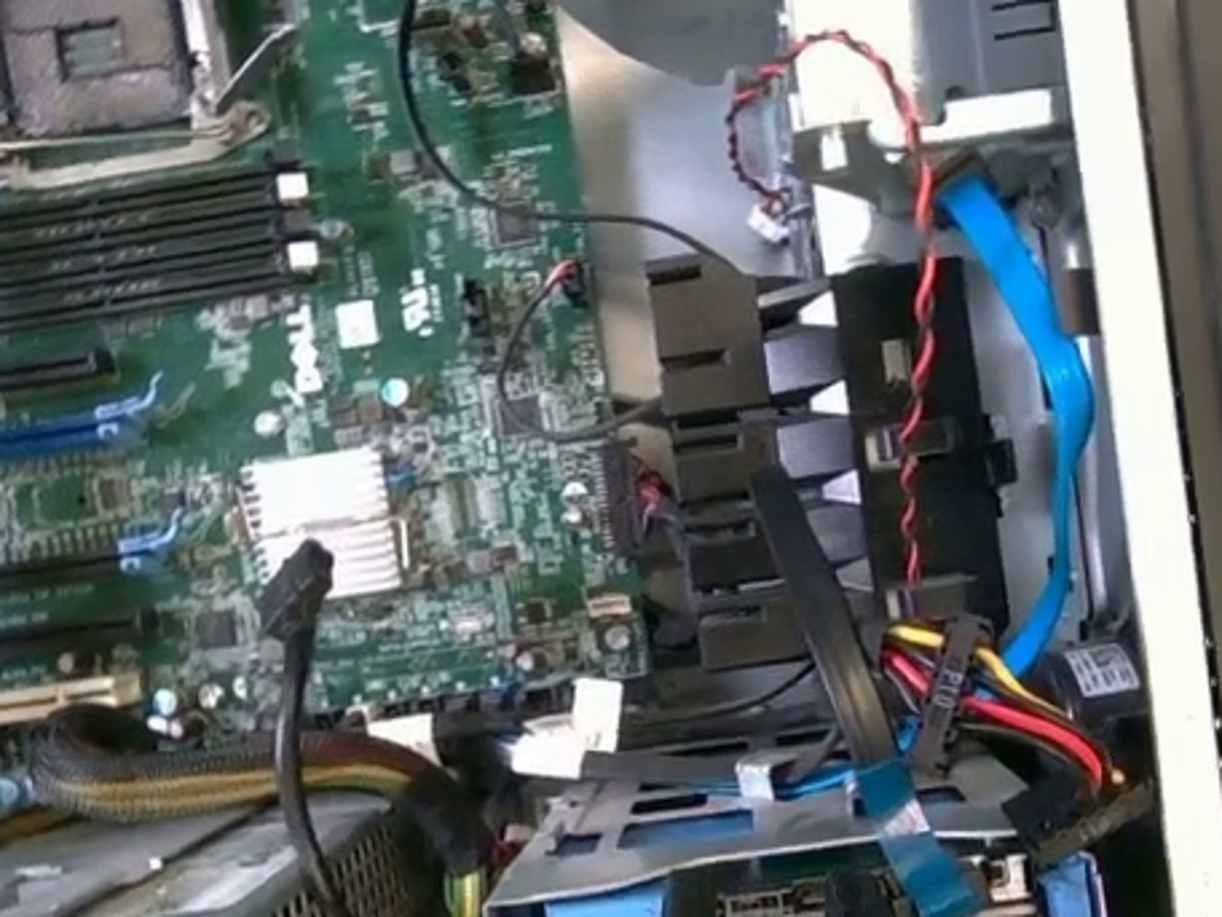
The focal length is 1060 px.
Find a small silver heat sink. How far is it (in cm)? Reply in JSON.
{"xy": [322, 518], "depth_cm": 32.8}
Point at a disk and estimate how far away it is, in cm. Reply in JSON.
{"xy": [770, 915], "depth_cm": 20.1}
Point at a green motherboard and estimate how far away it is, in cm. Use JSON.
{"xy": [242, 357], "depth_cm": 33.4}
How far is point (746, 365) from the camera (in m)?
0.252
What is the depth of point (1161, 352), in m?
0.175
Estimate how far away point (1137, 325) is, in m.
0.174
